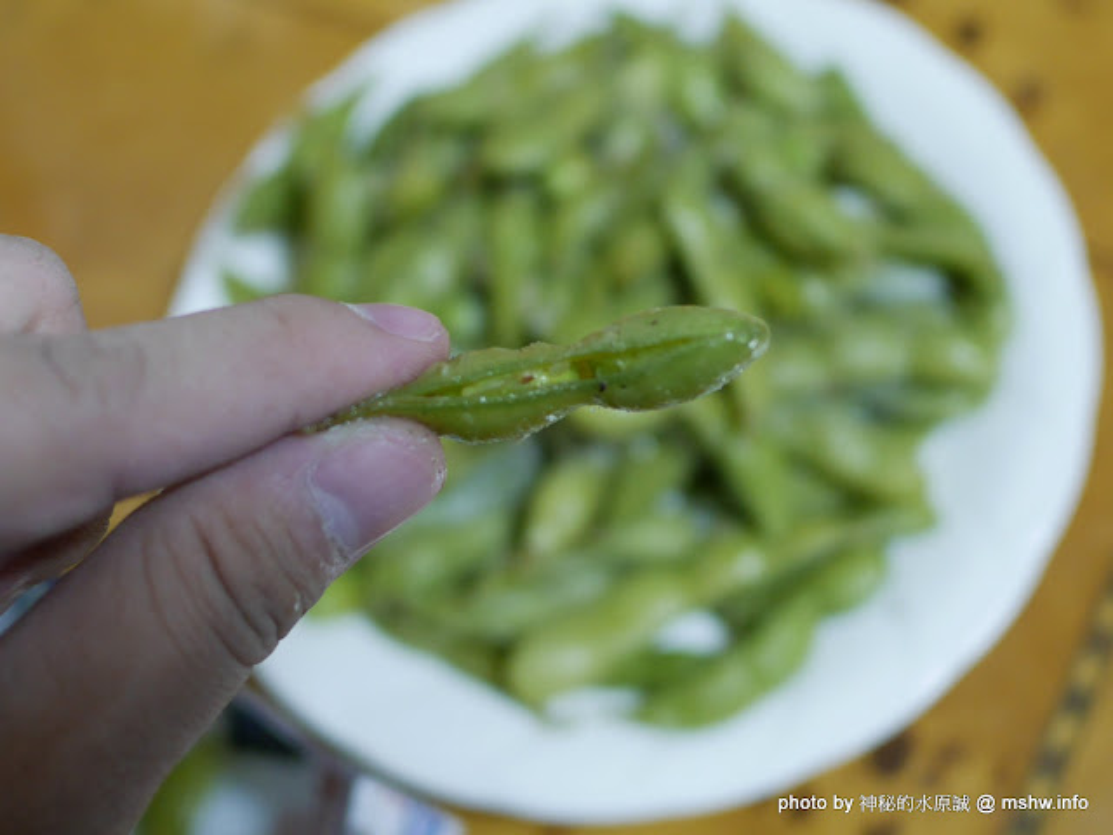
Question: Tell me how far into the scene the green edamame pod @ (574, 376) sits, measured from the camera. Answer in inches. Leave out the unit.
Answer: 6.2

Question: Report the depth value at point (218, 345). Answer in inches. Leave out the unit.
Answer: 6.2

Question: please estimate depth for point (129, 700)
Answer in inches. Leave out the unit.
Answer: 6.1

